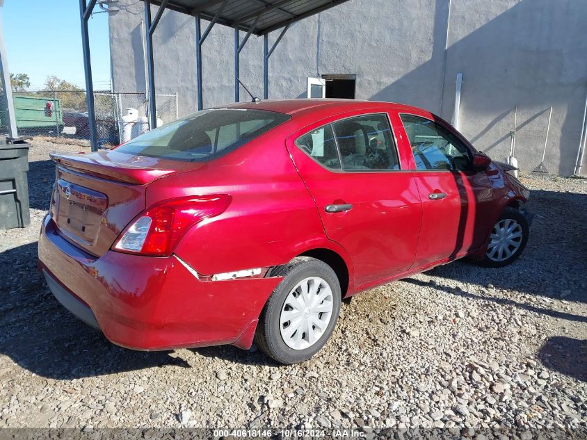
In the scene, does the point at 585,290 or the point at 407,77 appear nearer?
the point at 585,290

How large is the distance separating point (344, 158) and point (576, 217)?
5756 mm

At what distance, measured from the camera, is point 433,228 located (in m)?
3.72

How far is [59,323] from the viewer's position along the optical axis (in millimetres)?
3366

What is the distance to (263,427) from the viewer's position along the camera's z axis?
7.91ft

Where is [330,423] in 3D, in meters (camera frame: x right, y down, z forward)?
(0.20, 1.13, 2.45)

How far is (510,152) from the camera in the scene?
39.3 ft

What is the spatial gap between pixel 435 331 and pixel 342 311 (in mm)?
755

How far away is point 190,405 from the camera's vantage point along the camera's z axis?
2.56 meters

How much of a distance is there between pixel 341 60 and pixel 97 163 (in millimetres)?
11825

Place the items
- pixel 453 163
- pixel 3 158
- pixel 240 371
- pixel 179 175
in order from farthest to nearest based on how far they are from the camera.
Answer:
pixel 3 158, pixel 453 163, pixel 240 371, pixel 179 175

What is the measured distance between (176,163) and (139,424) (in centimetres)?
148

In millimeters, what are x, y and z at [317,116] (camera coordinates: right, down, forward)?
(168, -727, 3113)

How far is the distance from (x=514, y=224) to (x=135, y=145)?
151 inches

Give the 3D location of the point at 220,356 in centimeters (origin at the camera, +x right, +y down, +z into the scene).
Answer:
(-50, 94, 306)

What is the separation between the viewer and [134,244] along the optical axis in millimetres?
2333

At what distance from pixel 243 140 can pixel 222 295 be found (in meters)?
0.99

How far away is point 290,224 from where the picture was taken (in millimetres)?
2709

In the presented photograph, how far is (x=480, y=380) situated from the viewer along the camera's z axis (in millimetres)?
2878

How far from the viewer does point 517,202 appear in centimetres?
481

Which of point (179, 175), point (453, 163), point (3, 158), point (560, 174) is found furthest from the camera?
point (560, 174)

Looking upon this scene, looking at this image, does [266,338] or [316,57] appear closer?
[266,338]

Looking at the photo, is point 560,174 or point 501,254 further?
point 560,174
